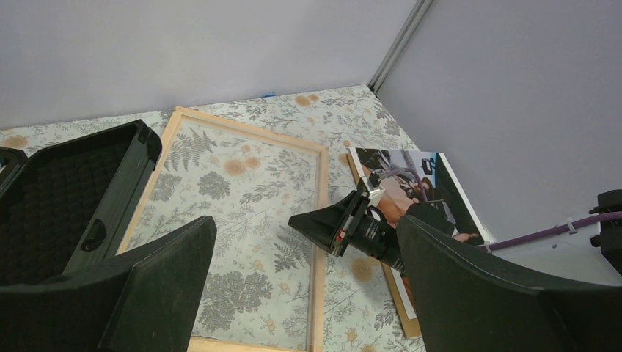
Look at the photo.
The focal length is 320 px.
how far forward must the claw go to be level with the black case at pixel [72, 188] 165 mm.
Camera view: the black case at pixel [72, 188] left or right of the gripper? Left.
